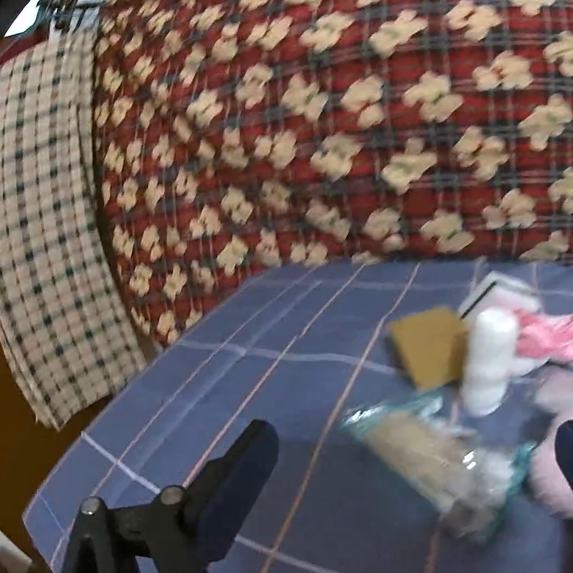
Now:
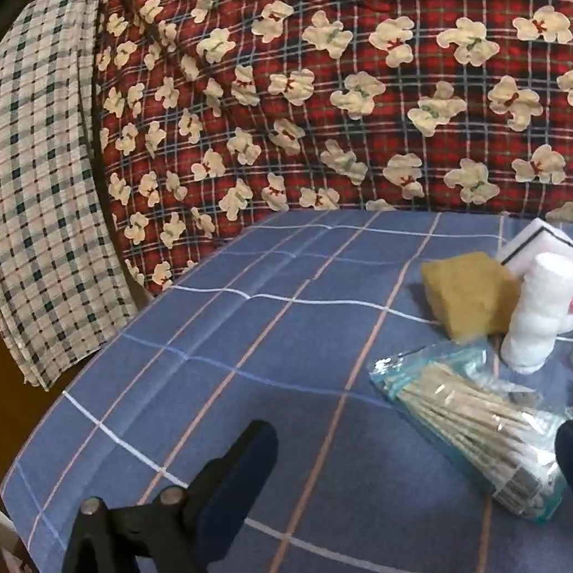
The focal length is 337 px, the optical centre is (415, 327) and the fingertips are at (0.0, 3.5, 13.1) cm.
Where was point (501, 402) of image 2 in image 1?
[447, 443]
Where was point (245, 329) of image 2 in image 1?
[241, 382]
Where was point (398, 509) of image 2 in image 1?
[361, 531]
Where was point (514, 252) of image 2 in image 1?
[472, 305]
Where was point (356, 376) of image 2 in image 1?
[332, 422]
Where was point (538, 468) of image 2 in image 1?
[475, 497]
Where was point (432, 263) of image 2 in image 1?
[399, 320]
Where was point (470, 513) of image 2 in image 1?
[420, 536]
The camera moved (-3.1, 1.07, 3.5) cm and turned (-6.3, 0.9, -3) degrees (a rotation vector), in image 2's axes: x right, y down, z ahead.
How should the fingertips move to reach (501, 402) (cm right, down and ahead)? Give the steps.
In image 1: (447, 443)
Lens distortion: small
With the camera's turn undone = (447, 443) rotated by (6.3, -0.9, 3) degrees = (436, 404)
Shift in x = 436 - 501 = -65 px
Pixels from centre = 436 - 415 = 21 px
Depth = (focal length * move right - pixels from centre * move ahead) / shift = (337 * (-3.1) - 21 * 3.5) / (-65) = (-1044.7 - 73.5) / (-65) = -1118.2 / (-65) = 17.2 cm
Right of the camera ~ 4.5 cm
Down from the camera ~ 4.0 cm
From the fingertips = (right, down, depth) - fingertips = (4.5, 4.0, 17.2) - (0.0, 3.5, 13.1) = (4.5, 0.5, 4.1) cm
If I closed now, would that point be between the fingertips? no
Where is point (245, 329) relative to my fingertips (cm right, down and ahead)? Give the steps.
In image 1: (241, 382)
Lens distortion: too large to triangulate
Estimated depth ~ 25.3 cm
Right of the camera ~ -14.0 cm
Down from the camera ~ 0.2 cm
From the fingertips = (right, down, depth) - fingertips = (-14.0, 0.2, 25.3) - (0.0, 3.5, 13.1) = (-14.0, -3.3, 12.2) cm
If I closed now, would that point be between the fingertips? no
